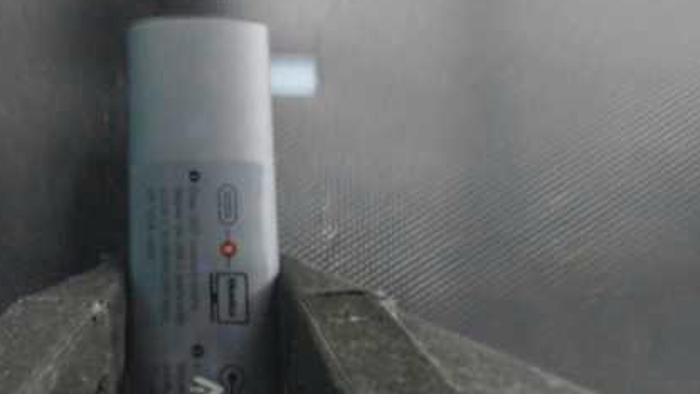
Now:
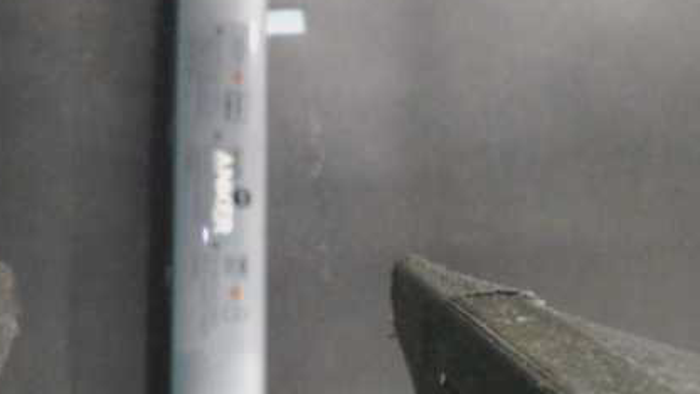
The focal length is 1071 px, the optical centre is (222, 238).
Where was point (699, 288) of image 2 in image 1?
out of view
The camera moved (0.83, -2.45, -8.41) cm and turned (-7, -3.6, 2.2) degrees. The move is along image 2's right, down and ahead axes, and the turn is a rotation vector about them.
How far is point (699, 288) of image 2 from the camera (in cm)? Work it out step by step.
Match in image 1: out of view, so can't triangulate
Depth ~ 28.1 cm
